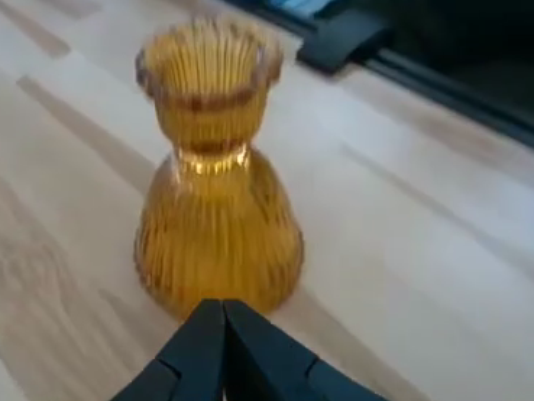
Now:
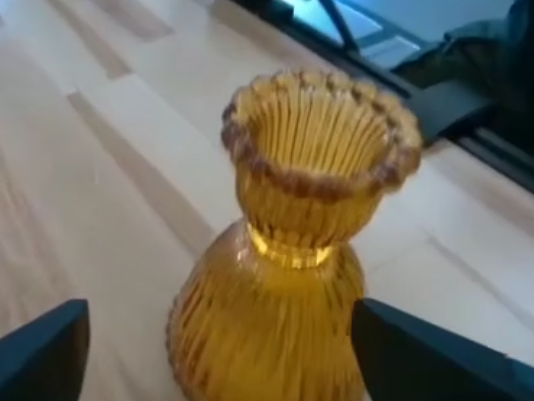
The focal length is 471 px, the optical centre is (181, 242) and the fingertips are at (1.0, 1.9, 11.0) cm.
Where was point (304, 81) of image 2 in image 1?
[195, 24]
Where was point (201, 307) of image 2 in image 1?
[154, 231]
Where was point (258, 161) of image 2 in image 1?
[164, 93]
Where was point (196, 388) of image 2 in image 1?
[164, 295]
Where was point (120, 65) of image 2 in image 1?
[60, 45]
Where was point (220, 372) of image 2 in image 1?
[179, 277]
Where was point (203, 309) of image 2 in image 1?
[155, 232]
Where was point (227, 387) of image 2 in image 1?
[186, 288]
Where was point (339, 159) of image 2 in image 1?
[225, 79]
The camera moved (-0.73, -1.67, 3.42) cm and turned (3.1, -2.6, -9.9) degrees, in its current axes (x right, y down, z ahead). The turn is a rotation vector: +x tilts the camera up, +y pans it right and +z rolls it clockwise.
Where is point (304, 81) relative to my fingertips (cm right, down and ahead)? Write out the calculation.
Same point in image 1: (195, 24)
Lens distortion: small
Corrected for the turn = (195, 24) rotated by (-3.1, 2.6, 9.9) degrees = (250, 61)
Parallax in x = 250 − 304 = -54 px
Pixels from centre = 250 − 181 = 69 px
Depth = (focal length × move right − pixels from centre × move ahead) ÷ parallax = (471 × (-0.73) − 69 × 3.42) ÷ (-54) = (-343.83 − 235.98) ÷ (-54) = -579.81 ÷ (-54) = 10.7 cm
Right of the camera = (x − centre x) × depth ÷ focal length = (304 − 181) × 10.7 ÷ 471 = 2.8 cm
Down from the camera = (y − centre y) × depth ÷ focal length = (81 − 242) × 10.7 ÷ 471 = -3.7 cm
From the fingertips = (right, down, depth) − fingertips = (2.8, -3.7, 10.7) − (1.0, 1.9, 11.0) = (1.8, -5.6, -0.3) cm
Is that point where the fingertips would close? no
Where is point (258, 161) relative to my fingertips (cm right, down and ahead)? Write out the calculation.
Same point in image 1: (164, 93)
Lens distortion: small
Corrected for the turn = (164, 93) rotated by (-3.1, 2.6, 9.9) degrees = (209, 122)
Parallax in x = 209 − 258 = -49 px
Pixels from centre = 209 − 181 = 28 px
Depth = (focal length × move right − pixels from centre × move ahead) ÷ parallax = (471 × (-0.73) − 28 × 3.42) ÷ (-49) = (-343.83 − 95.76) ÷ (-49) = -439.59 ÷ (-49) = 9.0 cm
Right of the camera = (x − centre x) × depth ÷ focal length = (258 − 181) × 9.0 ÷ 471 = 1.5 cm
Down from the camera = (y − centre y) × depth ÷ focal length = (161 − 242) × 9.0 ÷ 471 = -1.5 cm
From the fingertips = (right, down, depth) − fingertips = (1.5, -1.5, 9.0) − (1.0, 1.9, 11.0) = (0.5, -3.4, -2.0) cm
Is that point where the fingertips would close? no
